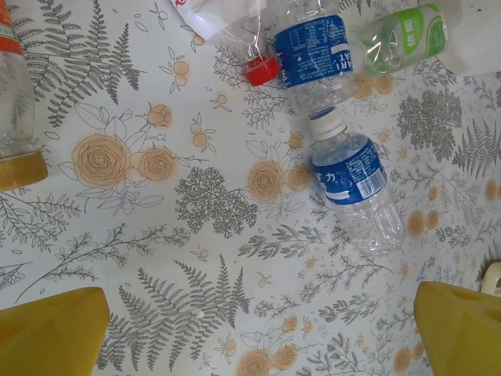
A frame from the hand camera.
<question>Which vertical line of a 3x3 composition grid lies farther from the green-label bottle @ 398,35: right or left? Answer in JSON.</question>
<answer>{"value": "left"}</answer>
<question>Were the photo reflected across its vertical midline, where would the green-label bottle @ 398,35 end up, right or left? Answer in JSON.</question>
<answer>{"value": "left"}</answer>
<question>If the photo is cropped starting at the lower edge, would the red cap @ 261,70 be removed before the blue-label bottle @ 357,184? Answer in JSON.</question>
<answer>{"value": "no"}</answer>
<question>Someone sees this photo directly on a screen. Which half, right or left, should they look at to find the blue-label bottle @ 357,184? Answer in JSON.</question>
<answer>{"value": "right"}</answer>
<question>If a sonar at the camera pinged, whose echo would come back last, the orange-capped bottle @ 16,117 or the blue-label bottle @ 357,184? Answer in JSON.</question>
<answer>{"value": "the blue-label bottle"}</answer>
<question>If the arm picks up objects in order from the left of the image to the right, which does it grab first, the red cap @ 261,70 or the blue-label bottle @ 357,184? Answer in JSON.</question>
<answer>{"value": "the red cap"}</answer>
